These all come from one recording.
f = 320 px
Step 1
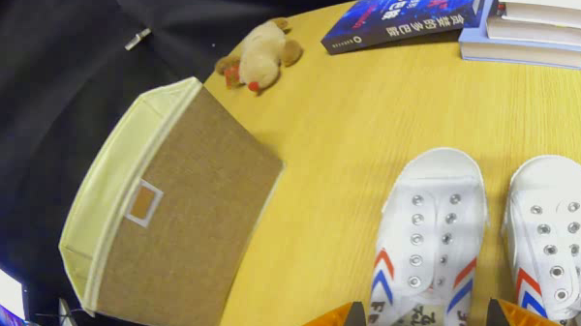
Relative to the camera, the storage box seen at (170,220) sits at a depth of 307 mm.
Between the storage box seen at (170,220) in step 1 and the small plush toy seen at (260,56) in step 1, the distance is 412 mm.
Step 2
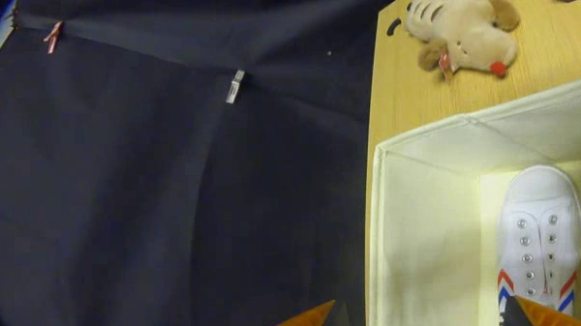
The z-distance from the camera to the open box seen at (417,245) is 256 mm.
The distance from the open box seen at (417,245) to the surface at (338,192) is 747 mm.
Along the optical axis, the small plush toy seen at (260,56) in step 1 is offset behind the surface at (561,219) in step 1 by 438 mm.
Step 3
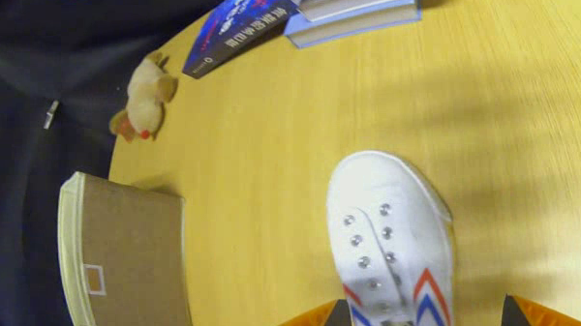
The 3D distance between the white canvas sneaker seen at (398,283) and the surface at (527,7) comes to 330 mm.
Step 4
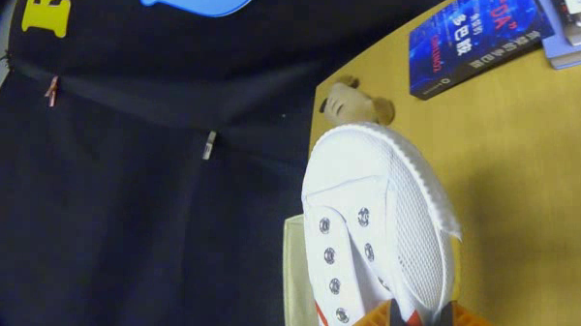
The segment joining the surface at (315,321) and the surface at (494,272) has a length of 299 mm.
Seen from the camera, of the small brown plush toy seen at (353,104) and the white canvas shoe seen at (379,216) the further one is the small brown plush toy.
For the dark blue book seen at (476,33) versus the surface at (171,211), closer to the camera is the dark blue book seen at (476,33).
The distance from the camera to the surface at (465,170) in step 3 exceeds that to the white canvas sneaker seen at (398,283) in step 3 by 33 mm.
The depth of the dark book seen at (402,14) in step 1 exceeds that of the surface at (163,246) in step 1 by 115 mm.
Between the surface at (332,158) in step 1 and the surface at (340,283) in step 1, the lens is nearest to the surface at (340,283) in step 1.
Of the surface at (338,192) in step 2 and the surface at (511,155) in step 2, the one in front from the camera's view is the surface at (511,155) in step 2.
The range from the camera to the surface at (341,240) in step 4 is 153 mm.
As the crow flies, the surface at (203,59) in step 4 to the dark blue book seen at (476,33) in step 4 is 825 mm.
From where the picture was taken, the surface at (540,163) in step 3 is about 182 mm away.
